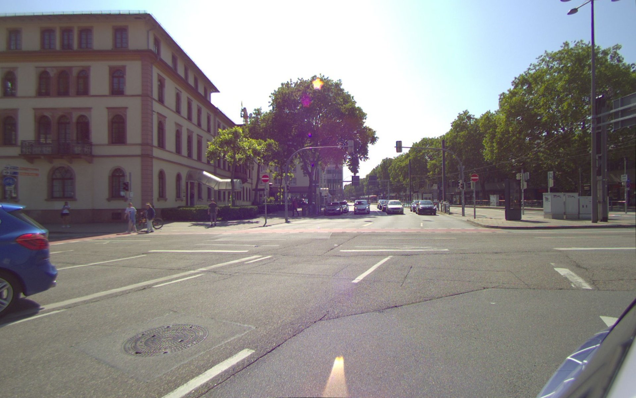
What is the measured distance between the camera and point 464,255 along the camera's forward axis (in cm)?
841

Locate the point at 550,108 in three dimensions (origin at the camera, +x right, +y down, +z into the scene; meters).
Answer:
(32.01, -11.27, 44.49)

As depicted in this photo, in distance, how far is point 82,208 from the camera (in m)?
25.8

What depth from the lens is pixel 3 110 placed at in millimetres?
26141

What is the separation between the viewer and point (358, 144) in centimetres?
4726

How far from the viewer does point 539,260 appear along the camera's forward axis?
24.5ft

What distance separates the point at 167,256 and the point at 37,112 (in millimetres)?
25796

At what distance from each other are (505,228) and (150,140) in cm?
2547

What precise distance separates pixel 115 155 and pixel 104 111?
138 inches

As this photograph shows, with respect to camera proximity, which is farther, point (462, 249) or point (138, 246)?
point (138, 246)

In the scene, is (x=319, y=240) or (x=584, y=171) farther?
(x=584, y=171)

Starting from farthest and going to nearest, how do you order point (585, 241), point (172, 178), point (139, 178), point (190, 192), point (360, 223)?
1. point (190, 192)
2. point (172, 178)
3. point (139, 178)
4. point (360, 223)
5. point (585, 241)

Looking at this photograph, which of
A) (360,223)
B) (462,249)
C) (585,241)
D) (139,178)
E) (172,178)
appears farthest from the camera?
(172,178)

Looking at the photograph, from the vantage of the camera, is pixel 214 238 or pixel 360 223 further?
pixel 360 223

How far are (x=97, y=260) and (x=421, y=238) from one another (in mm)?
10270

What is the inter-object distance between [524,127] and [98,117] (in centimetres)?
5300

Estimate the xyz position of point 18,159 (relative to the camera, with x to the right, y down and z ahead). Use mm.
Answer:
(-23457, -2751, 26150)

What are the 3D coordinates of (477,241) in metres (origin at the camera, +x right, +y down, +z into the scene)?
(5.41, 1.47, 10.87)

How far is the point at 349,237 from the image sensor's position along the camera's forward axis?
12.8m

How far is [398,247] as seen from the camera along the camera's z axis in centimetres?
987

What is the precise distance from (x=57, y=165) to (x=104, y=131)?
174 inches

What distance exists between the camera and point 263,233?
51.0ft

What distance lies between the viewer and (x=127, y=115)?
85.3 feet
